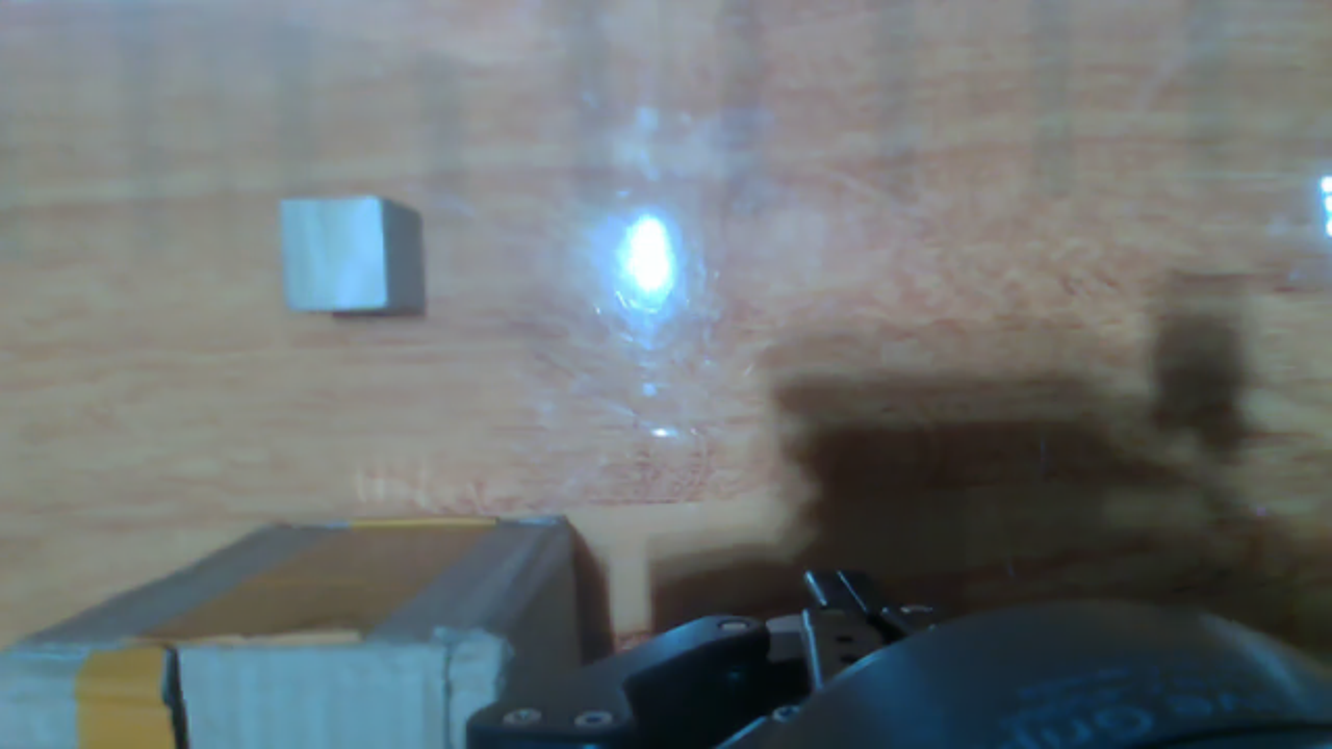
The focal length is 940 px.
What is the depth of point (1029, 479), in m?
0.28
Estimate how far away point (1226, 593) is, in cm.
28.5
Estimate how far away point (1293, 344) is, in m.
0.28
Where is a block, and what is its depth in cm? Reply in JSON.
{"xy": [354, 252], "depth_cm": 25.8}
